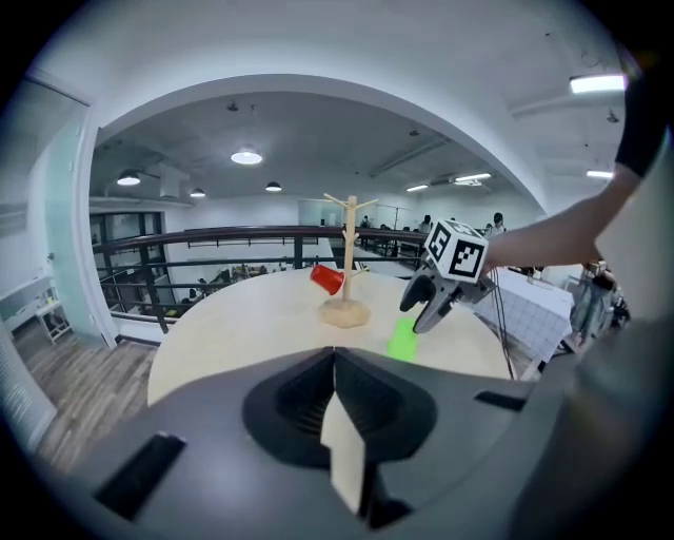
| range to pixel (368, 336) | 15 inches |
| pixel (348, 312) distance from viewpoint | 19 inches |
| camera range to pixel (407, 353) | 12 inches |
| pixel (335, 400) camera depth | 9 inches |
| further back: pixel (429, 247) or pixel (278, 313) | pixel (278, 313) |
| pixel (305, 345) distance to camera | 14 inches |
